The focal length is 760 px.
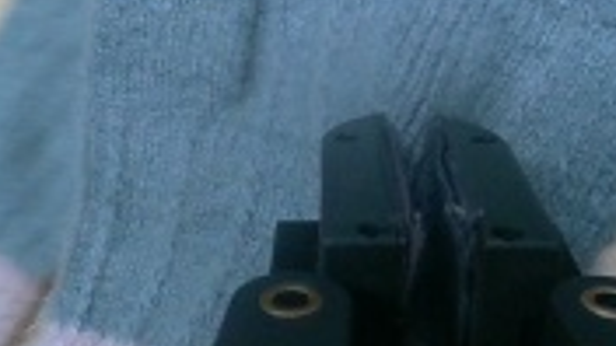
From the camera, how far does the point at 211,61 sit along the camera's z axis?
0.377 ft

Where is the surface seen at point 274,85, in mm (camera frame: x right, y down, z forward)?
(-5, -13, 114)

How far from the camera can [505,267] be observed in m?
0.07

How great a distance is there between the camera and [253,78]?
0.12m

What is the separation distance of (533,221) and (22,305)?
172mm

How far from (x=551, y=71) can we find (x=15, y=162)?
17.5 centimetres

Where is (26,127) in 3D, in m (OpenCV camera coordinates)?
(-0.086, -0.014, 0.235)

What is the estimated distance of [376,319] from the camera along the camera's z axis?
7.0 cm

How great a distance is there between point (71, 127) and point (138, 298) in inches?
4.32

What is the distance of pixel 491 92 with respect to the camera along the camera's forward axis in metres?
0.10

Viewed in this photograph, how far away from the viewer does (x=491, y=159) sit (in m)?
0.08

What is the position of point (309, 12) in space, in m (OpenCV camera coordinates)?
(0.000, -0.024, 0.112)

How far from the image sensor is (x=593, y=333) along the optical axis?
0.202 ft

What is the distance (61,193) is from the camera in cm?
22.2

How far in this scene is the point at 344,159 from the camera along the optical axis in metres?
0.08
